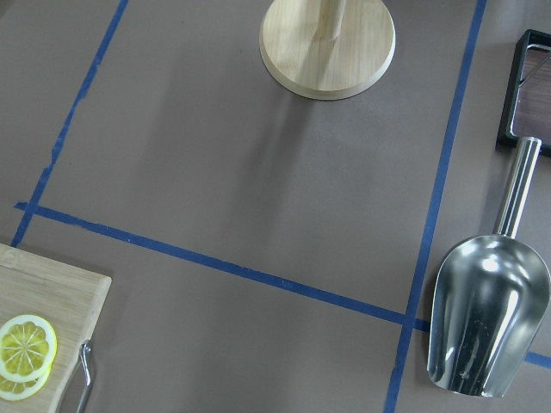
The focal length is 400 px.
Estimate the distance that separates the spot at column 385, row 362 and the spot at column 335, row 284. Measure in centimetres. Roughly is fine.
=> About 8 centimetres
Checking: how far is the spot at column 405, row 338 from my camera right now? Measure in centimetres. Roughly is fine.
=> About 37 centimetres
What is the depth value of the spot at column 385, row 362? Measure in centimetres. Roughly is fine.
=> About 37 centimetres
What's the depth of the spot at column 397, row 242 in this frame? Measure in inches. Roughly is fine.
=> About 16 inches
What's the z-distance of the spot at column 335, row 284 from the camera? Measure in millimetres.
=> About 387 millimetres
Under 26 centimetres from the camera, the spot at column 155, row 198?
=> No
